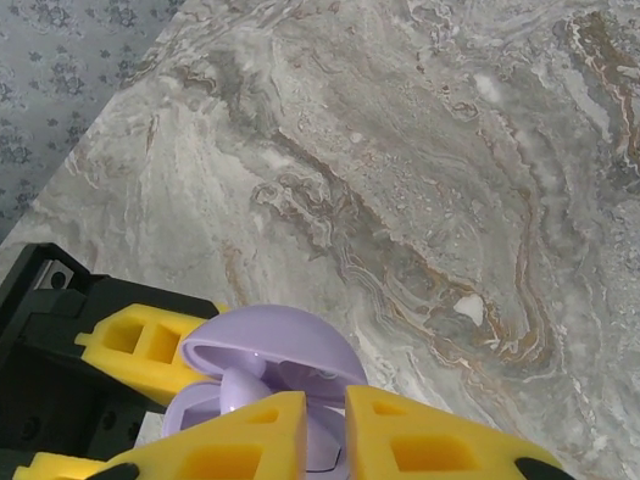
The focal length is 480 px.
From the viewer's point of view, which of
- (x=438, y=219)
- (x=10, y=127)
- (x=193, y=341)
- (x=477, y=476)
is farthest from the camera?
(x=10, y=127)

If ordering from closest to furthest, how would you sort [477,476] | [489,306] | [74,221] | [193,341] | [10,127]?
[477,476], [193,341], [489,306], [74,221], [10,127]

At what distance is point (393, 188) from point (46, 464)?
1.027 ft

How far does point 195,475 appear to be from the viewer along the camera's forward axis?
72 mm

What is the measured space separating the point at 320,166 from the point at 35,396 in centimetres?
31.7

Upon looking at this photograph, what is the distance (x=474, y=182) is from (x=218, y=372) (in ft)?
0.94

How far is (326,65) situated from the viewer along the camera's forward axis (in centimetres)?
46.5

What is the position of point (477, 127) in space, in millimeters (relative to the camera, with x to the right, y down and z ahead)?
(123, -89, 371)

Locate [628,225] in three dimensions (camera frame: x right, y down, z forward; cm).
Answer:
(19.7, -0.9, 30.1)

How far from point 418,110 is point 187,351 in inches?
13.16

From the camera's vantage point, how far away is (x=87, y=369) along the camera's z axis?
14.0cm

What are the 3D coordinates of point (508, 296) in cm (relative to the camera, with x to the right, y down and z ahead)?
(12.6, 3.8, 31.9)

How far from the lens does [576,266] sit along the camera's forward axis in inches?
12.08

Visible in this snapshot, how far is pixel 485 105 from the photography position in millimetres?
375

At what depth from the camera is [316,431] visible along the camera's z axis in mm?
111

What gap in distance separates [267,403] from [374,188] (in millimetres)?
322

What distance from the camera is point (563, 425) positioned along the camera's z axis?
0.28 m

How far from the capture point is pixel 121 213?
0.52m

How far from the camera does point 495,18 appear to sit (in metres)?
0.40

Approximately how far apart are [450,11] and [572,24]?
10.4cm

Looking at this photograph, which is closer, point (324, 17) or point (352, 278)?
point (352, 278)

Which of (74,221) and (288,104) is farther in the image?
(74,221)

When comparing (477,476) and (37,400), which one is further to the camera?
(37,400)
